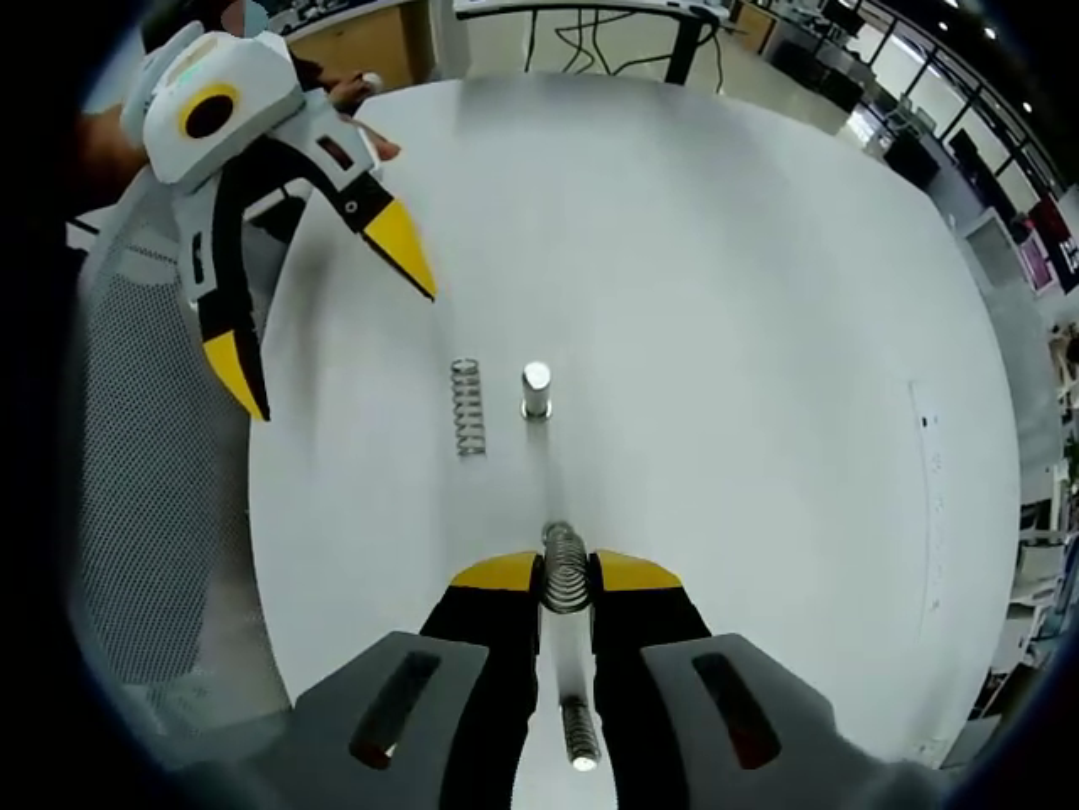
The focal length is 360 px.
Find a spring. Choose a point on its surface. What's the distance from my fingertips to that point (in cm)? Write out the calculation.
Where the fingertips would meet: at (564, 562), depth ≈ 12.5 cm
Spring: at (469, 431), depth ≈ 18.9 cm
Forward = object depth - fingertip depth = 18.9 - 12.5 = 6.4 cm
Right of the fingertips ≈ -4.9 cm
Down from the fingertips ≈ -4.4 cm
Total distance = sqrt(forward^2 + right^2 + down^2) = sqrt(6.4^2 + (-4.9)^2 + (-4.4)^2) = 9.2 cm
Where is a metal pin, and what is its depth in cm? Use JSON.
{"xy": [536, 372], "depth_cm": 14.0}
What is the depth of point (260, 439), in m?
0.180
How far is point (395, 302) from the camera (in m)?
0.210
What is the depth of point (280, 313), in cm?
20.6
